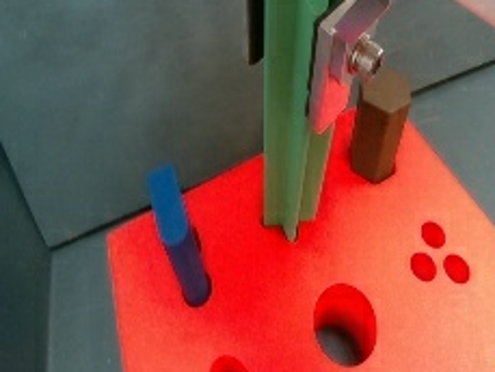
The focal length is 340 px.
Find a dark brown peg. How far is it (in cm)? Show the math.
Pixel: (379, 133)
Edges: (354, 121), (403, 129)
Apparent size = √((403 - 354)² + (129 - 121)²) = 50 px
Real size ≈ 3.1 cm
Distance = focal length × real size / apparent size = 340 × 3.1 / 50 = 21.1 cm
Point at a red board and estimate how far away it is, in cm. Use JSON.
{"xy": [463, 331], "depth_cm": 18.6}
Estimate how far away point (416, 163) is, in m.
0.247
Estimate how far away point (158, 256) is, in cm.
21.9
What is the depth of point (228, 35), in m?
0.300
